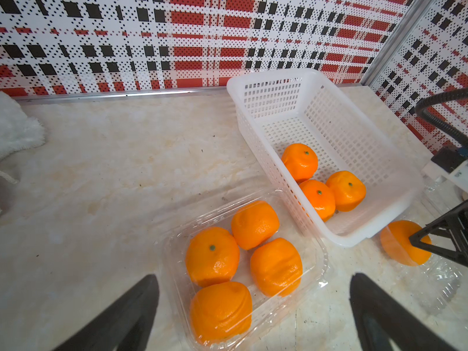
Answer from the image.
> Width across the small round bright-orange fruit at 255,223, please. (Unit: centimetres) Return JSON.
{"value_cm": 7.1}
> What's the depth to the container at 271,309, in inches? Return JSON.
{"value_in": 11.4}
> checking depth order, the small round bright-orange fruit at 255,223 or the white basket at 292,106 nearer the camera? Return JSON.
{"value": "small round bright-orange fruit"}
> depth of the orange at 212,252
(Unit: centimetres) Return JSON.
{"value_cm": 25.6}
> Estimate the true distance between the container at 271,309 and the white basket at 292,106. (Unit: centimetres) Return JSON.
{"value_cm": 42.2}
